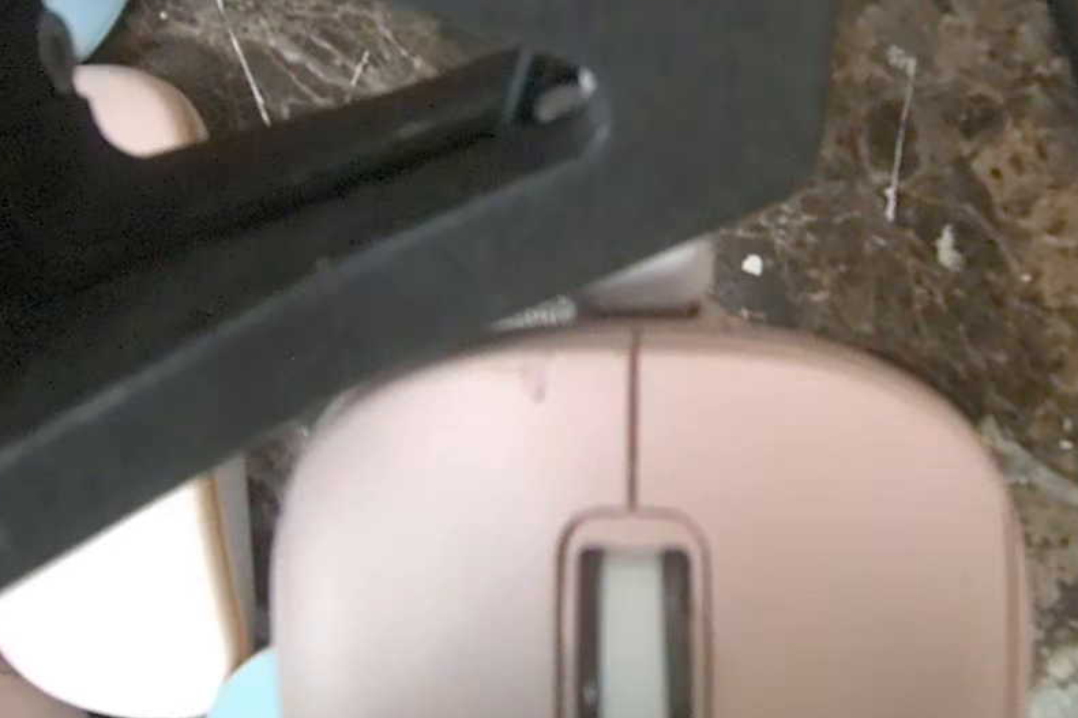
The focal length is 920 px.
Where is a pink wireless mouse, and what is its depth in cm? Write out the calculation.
Location: (649, 571)
Endpoints: (281, 690), (1024, 690)
Size in the image = 1024 - 281 = 743 px
Physical size: about 5.8 cm
Distance = focal length * physical size / size in the image = 920 * 5.8 / 743 = 7.2 cm
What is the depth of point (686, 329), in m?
0.071
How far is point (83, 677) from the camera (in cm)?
16.3
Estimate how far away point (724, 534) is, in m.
0.068
